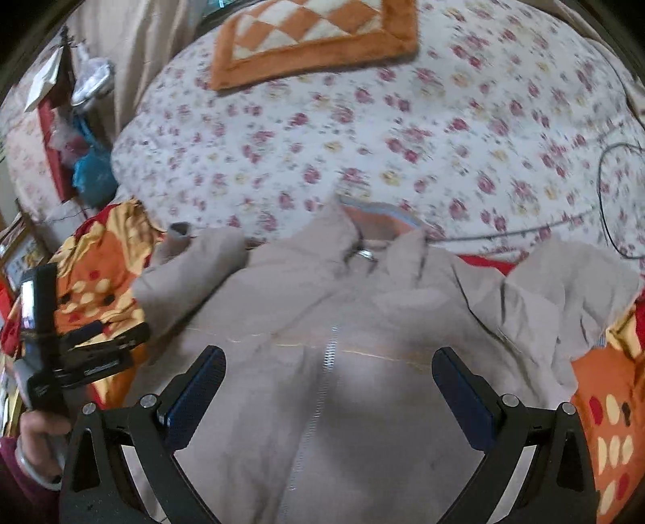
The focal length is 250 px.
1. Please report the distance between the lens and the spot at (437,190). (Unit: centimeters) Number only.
30.0
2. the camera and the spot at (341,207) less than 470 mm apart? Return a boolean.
True
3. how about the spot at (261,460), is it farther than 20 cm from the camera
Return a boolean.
False
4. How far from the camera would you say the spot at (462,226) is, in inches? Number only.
11.7
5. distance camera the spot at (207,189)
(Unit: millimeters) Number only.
426
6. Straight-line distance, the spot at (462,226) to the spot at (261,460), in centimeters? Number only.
34.5
